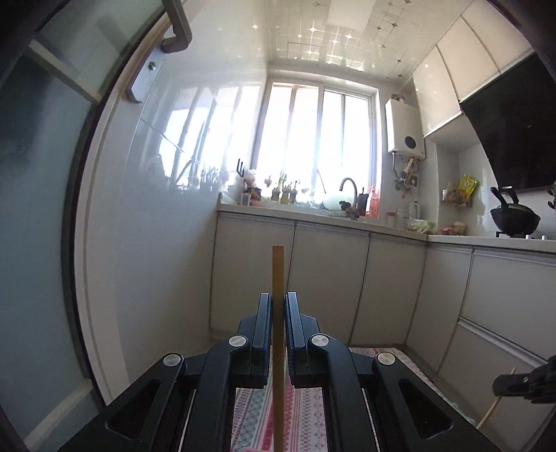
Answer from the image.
Prompt: Work out whether the patterned tablecloth near (305,410) or the sink tap near (355,196) is the more distant one.
Response: In this photo, of the patterned tablecloth near (305,410) and the sink tap near (355,196), the more distant one is the sink tap.

Prompt: Is the spot at pixel (145,250) less than 20 centimeters away from where the picture was taken?
Response: No

Prompt: Give me the depth of the spot at pixel (439,367). (in centimeters) Round it.
Response: From where the picture was taken, the spot at pixel (439,367) is about 72 centimeters away.

Prompt: Which has the larger depth value, the spot at pixel (278,303) or the spot at pixel (276,239)?
Response: Given the spot at pixel (278,303) and the spot at pixel (276,239), the farther one from the lens is the spot at pixel (276,239).

Prompt: Next, the distance between the sink tap near (355,196) and the spot at pixel (145,250). (in centimeters) Round it.
Response: A straight line from the sink tap near (355,196) to the spot at pixel (145,250) would be 139 centimeters long.

Prompt: How far is the spot at pixel (321,108) from me, looking through this camera? (in centimeters) Round it.
Response: The image puts the spot at pixel (321,108) at a depth of 172 centimeters.

Prompt: Give the range difference of the spot at pixel (437,382) relative to the spot at pixel (128,115). (in centimeters) Round it.
Response: The front-to-back separation from the spot at pixel (128,115) back to the spot at pixel (437,382) is 49 centimeters.

